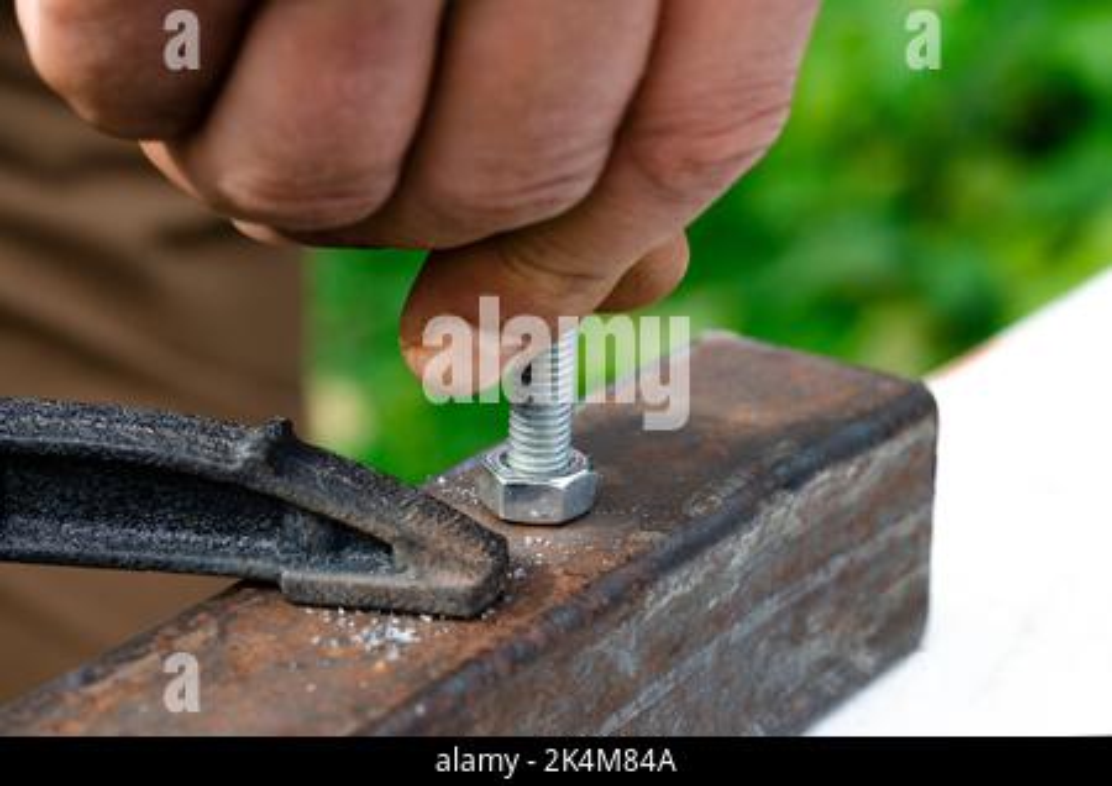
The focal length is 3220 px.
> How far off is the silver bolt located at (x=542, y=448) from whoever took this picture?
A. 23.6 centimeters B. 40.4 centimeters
B
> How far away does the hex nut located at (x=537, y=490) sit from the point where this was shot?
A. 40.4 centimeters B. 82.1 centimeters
A
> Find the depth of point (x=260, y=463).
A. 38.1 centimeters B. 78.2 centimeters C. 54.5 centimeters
A
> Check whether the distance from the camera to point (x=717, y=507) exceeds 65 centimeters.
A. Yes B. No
B
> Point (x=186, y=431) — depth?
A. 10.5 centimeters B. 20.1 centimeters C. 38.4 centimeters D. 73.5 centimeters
C
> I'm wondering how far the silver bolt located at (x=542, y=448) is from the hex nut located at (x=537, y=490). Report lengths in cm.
0.5 centimeters
